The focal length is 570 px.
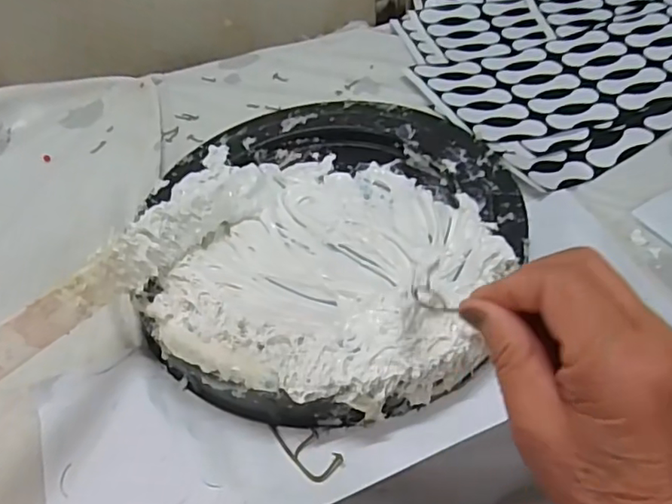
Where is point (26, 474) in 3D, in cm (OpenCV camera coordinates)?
(-18.4, 13.3, 34.1)

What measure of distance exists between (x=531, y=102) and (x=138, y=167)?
37.6 cm

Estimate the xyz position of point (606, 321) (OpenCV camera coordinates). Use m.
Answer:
(0.097, 0.025, 0.204)

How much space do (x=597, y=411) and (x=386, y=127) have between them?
1.040 ft

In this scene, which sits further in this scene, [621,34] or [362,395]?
[621,34]

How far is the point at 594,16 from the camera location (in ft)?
2.17

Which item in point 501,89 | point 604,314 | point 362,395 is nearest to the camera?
point 604,314

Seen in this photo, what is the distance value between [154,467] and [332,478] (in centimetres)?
10.4

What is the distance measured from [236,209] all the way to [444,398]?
20.0cm

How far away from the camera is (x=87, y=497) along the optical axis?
12.98 inches

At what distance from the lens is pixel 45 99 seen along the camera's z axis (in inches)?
24.73

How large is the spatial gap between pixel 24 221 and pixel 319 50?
1.167 ft

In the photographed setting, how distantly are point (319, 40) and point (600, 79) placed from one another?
30.9cm

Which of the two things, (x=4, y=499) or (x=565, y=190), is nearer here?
(x=4, y=499)

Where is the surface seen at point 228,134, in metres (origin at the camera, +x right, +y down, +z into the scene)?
(-0.092, -0.101, 0.492)

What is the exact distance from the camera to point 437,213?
16.24 inches

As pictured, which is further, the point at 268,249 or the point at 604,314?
the point at 268,249

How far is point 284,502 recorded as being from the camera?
0.32 m

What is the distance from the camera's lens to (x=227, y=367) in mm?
331

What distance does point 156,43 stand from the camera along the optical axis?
2.128 ft

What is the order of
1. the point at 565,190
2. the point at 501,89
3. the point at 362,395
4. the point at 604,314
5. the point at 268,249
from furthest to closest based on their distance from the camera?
the point at 501,89 > the point at 565,190 > the point at 268,249 > the point at 362,395 > the point at 604,314

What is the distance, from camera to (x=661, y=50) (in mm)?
598

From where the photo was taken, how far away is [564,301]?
211 millimetres
